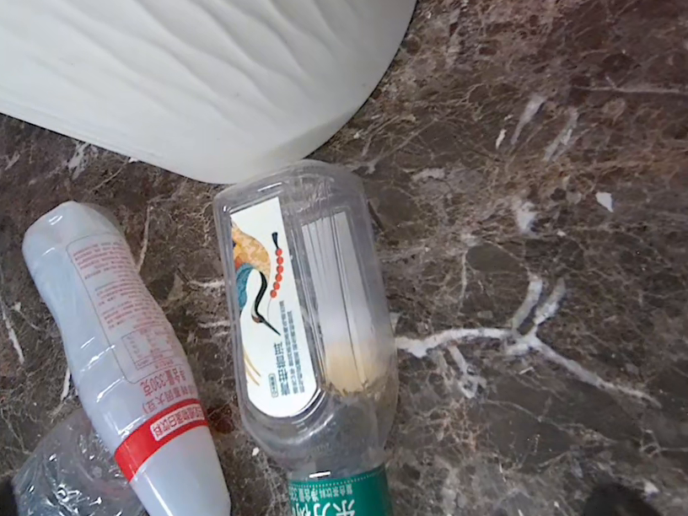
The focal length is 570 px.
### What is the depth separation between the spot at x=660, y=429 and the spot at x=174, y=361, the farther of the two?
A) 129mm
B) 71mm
B

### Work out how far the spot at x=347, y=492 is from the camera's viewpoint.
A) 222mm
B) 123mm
A

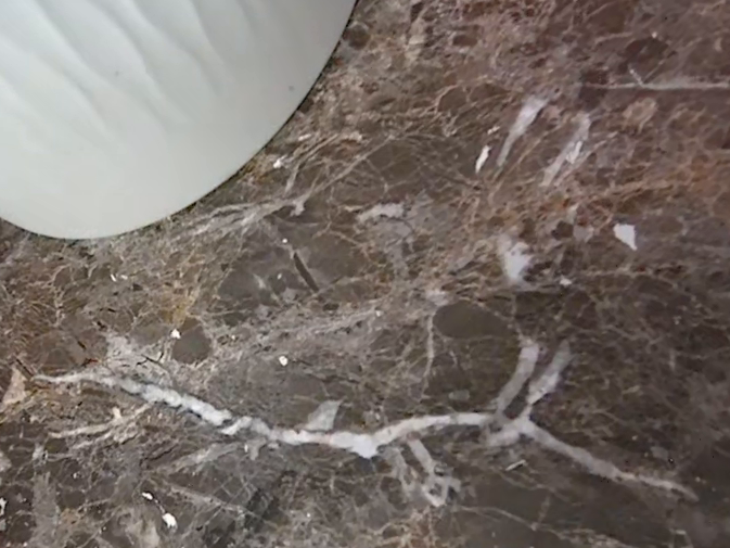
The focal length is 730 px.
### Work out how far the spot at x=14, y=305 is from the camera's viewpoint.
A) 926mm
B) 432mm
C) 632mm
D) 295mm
D

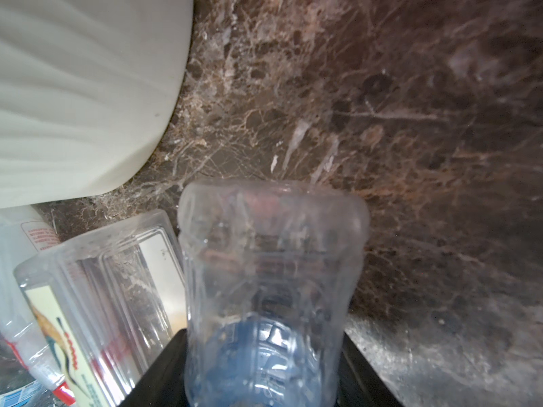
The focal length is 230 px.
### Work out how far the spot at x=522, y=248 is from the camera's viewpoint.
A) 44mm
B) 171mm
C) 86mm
C

